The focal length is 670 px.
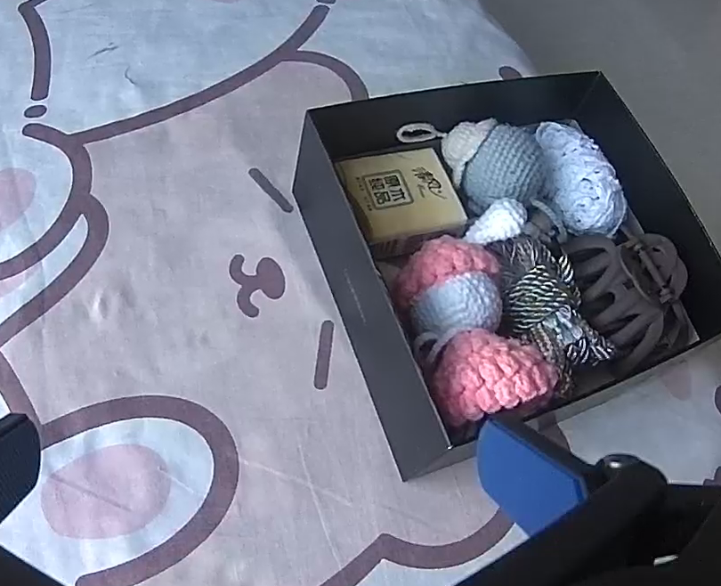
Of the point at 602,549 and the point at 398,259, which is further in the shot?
the point at 398,259

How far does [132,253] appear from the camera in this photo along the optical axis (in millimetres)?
336

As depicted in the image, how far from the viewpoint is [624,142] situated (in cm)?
37.4

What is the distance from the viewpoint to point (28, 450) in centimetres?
11.9

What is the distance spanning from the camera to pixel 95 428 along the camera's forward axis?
0.955 ft

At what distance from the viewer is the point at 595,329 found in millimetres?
344

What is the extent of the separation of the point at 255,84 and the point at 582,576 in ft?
1.268

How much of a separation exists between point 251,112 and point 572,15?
0.598 m

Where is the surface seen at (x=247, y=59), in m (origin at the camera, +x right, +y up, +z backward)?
(-0.072, 0.155, -0.416)

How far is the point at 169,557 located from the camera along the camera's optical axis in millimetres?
272

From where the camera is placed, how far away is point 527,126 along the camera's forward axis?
1.315ft

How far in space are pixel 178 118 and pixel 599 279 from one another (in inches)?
10.36

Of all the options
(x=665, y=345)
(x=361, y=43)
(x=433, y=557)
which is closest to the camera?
(x=433, y=557)

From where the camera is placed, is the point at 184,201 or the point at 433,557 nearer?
the point at 433,557

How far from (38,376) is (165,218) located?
0.362 ft

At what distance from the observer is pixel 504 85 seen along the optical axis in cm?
35.4

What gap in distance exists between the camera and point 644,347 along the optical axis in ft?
1.094

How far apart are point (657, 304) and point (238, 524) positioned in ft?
0.781

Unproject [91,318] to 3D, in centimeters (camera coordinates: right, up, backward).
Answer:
(-13.5, -1.4, -31.5)

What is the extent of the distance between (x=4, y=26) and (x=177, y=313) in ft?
0.889

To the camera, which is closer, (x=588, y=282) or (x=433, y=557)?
(x=433, y=557)

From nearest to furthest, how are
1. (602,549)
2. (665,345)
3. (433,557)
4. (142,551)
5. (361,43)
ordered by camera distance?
(602,549) → (142,551) → (433,557) → (665,345) → (361,43)

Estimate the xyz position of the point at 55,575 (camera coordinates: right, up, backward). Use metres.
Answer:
(-0.132, -0.130, -0.257)
